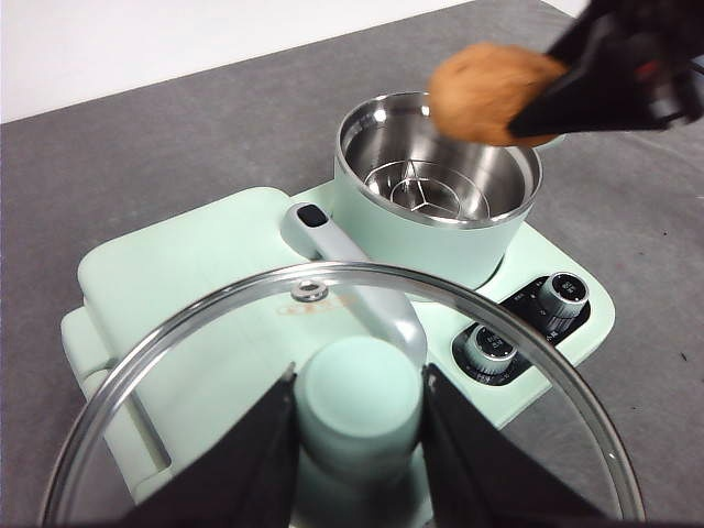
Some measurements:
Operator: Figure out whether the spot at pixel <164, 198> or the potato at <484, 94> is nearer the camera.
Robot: the potato at <484, 94>
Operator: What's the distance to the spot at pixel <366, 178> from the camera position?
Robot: Maybe 42.3 cm.
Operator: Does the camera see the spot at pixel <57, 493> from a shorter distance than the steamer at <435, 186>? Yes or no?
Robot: Yes
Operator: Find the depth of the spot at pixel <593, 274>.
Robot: Estimated at 50.8 cm.
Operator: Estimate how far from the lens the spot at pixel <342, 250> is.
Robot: It's about 32.5 cm away.
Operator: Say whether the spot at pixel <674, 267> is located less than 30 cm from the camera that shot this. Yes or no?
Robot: No
